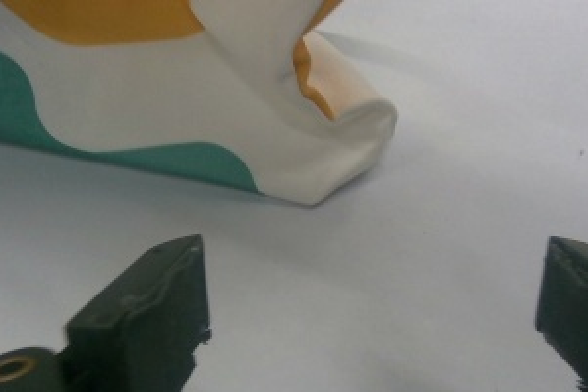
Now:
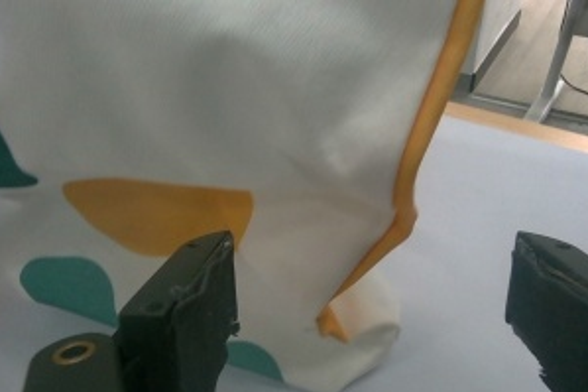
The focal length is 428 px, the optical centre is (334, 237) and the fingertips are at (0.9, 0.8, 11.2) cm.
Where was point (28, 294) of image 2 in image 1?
out of view
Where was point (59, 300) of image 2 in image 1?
out of view
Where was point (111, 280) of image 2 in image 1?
[29, 79]
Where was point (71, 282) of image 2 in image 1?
out of view
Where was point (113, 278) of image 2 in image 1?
[32, 76]
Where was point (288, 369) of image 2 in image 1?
[260, 174]
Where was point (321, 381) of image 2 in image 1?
[300, 186]
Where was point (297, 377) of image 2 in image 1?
[272, 184]
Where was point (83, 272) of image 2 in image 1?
out of view
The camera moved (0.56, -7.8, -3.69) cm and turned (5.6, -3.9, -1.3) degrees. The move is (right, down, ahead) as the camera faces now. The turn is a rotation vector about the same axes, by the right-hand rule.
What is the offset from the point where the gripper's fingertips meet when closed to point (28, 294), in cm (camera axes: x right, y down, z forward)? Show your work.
In image 1: out of view, so can't triangulate
Depth ≈ 24.7 cm
Right of the camera = (x - centre x) × depth / focal length = (28 - 334) × 24.7 / 428 = -17.7 cm
Down from the camera = (y - centre y) × depth / focal length = (294 - 237) × 24.7 / 428 = 3.3 cm
From the fingertips = (right, down, depth) - fingertips = (-17.7, 3.3, 24.7) - (0.9, 0.8, 11.2) = (-18.6, 2.5, 13.5) cm
Between the fingers? no
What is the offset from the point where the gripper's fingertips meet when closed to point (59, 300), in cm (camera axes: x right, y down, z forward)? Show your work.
In image 1: out of view, so can't triangulate
Depth ≈ 24.6 cm
Right of the camera = (x - centre x) × depth / focal length = (59 - 334) × 24.6 / 428 = -15.8 cm
Down from the camera = (y - centre y) × depth / focal length = (300 - 237) × 24.6 / 428 = 3.6 cm
From the fingertips = (right, down, depth) - fingertips = (-15.8, 3.6, 24.6) - (0.9, 0.8, 11.2) = (-16.7, 2.8, 13.4) cm
Between the fingers? no
